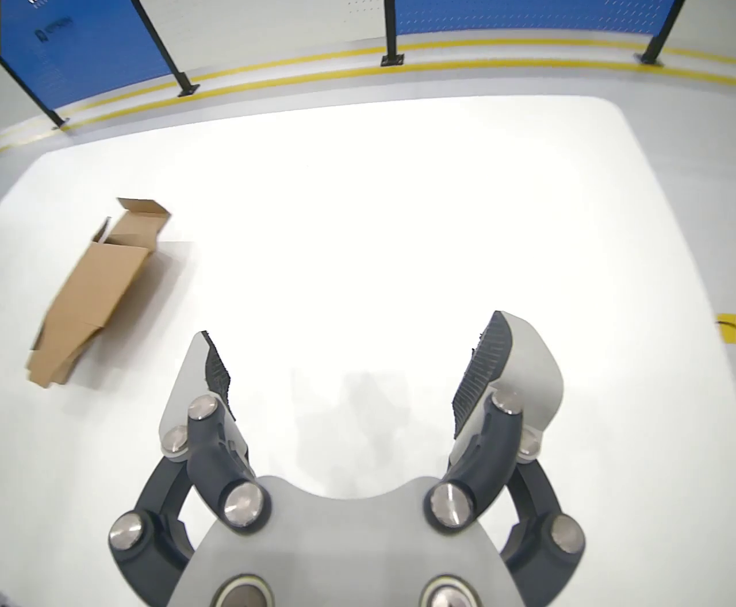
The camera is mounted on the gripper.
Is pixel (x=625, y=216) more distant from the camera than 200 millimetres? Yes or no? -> yes
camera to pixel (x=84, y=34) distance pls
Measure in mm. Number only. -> 1552
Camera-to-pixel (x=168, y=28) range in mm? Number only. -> 1576
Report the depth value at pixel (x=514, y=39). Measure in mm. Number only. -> 1407
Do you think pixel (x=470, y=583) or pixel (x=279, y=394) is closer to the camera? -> pixel (x=470, y=583)
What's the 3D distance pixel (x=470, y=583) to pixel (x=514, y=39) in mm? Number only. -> 2229
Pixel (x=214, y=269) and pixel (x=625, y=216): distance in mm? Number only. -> 405
